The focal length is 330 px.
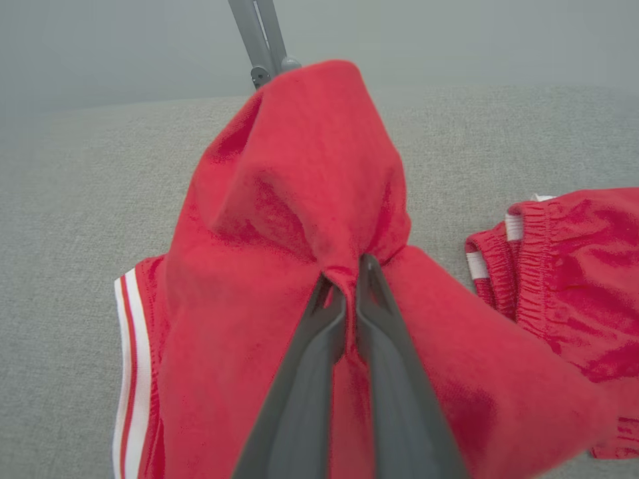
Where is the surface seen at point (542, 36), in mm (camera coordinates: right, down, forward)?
(355, -324, 488)

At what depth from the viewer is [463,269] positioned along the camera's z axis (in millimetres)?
216

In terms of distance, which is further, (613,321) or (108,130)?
(108,130)

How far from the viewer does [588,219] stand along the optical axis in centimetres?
18.3

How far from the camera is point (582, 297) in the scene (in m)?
0.175

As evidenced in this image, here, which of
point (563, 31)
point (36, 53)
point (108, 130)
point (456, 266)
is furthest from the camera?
point (36, 53)

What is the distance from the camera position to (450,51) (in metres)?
0.528

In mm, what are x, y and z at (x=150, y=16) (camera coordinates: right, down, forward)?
(-273, -360, 527)

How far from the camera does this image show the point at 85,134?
1.209 ft

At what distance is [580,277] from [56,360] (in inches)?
13.86

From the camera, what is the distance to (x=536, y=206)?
18.9cm

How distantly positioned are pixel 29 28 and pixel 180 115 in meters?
0.474

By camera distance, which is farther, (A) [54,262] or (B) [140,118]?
(B) [140,118]

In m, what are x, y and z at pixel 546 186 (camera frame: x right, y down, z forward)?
(0.175, -0.041, 0.241)

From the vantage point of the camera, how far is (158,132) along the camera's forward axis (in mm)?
341

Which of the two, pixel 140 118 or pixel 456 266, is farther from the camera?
pixel 140 118

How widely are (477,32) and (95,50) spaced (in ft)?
2.162

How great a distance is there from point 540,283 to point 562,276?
15mm

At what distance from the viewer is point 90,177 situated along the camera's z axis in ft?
1.061

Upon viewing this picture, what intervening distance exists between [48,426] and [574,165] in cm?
43.0

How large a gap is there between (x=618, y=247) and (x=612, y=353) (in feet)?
0.201

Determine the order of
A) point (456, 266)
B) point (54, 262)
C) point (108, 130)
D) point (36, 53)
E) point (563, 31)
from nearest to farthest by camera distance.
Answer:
point (456, 266), point (54, 262), point (108, 130), point (563, 31), point (36, 53)

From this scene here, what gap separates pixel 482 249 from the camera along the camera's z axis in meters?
0.203
